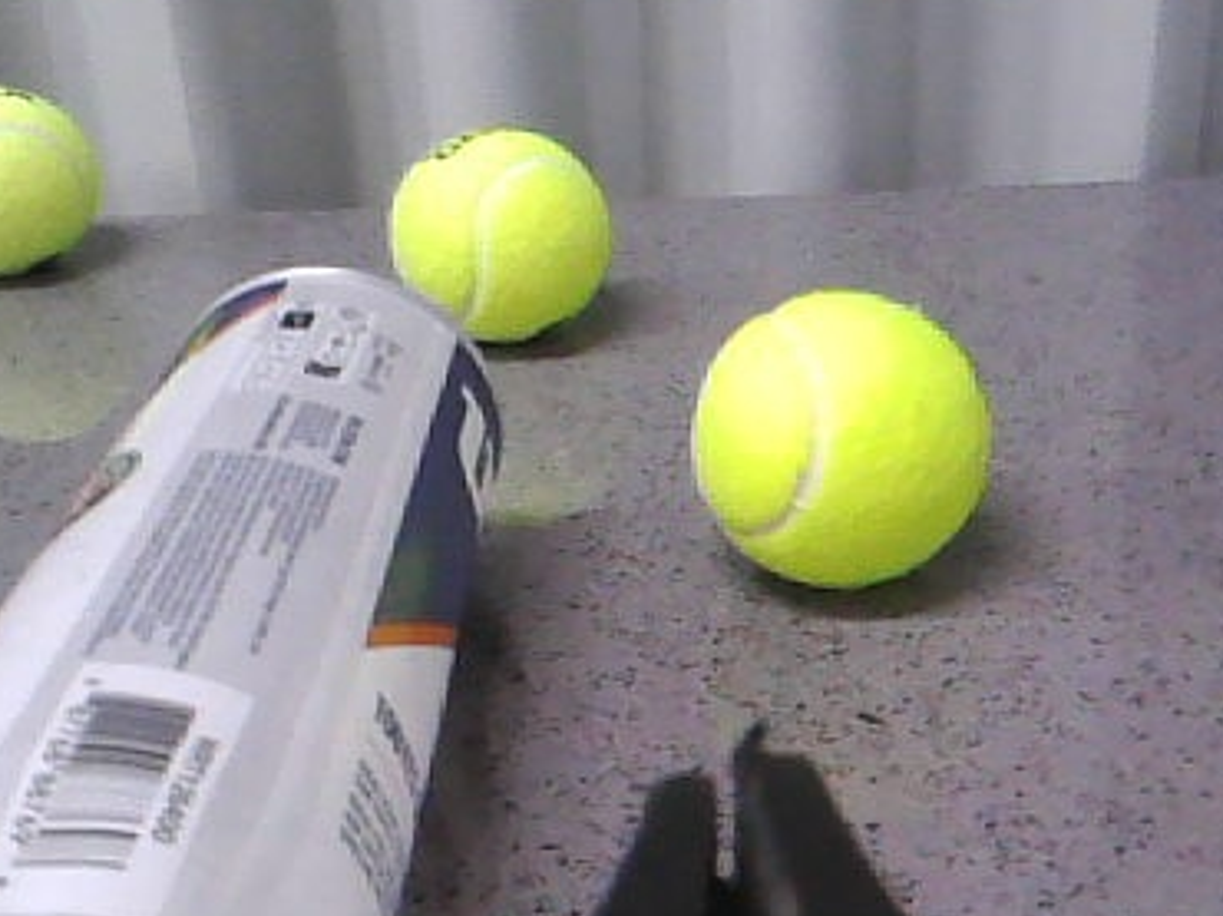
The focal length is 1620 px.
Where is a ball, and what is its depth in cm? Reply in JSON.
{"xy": [837, 411], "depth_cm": 34.4}
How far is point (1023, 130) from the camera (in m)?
0.668
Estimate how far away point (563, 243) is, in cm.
49.5
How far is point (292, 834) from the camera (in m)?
0.213
